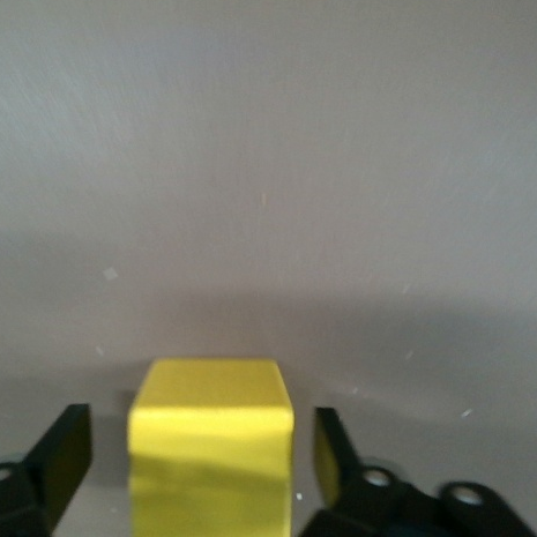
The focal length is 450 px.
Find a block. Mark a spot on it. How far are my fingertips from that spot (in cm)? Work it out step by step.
Where the fingertips would meet: at (205, 424), depth ≈ 16.4 cm
Block: at (210, 432), depth ≈ 13.0 cm
Ahead = object depth − fingertip depth = 13.0 − 16.4 = -3.4 cm
Right of the fingertips ≈ 0.4 cm
Down from the fingertips ≈ -1.0 cm
Distance = √(ahead² + right² + down²) = √((-3.4)² + 0.4² + (-1.0)²) = 3.6 cm
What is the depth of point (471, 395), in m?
0.182
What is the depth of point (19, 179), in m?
0.173
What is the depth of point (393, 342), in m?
0.180
